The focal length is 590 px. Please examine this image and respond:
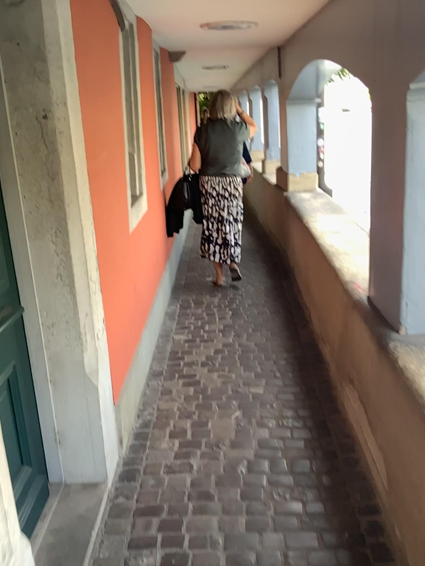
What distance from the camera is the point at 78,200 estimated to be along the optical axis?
2.09 m

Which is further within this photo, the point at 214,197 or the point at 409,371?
the point at 214,197

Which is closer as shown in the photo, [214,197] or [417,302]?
[417,302]

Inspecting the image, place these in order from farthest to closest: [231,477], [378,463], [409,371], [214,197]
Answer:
[214,197] → [231,477] → [378,463] → [409,371]

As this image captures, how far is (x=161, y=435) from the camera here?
2.82m

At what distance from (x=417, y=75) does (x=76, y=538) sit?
6.23ft

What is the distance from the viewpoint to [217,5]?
10.3ft

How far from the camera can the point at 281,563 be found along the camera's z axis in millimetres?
1949

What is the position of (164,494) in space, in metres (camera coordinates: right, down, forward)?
(-0.19, 0.85, 2.36)

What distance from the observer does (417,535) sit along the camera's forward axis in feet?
5.67

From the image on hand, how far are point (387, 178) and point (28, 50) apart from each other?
4.38 ft

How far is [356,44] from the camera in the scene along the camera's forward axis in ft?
8.37

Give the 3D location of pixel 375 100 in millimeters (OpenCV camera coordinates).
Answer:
(627, -701, 2278)

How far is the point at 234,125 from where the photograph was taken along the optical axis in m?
4.89

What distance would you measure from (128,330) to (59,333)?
649 mm

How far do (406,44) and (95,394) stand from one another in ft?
5.36

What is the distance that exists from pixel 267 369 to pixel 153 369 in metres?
0.69

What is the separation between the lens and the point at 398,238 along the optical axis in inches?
84.3

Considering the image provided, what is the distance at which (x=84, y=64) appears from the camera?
2.28 m

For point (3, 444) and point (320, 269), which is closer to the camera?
point (3, 444)

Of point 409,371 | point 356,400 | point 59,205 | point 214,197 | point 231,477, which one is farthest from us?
point 214,197

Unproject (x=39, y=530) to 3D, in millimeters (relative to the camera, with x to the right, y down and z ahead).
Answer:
(-609, 873, 2079)

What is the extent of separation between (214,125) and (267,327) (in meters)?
1.76
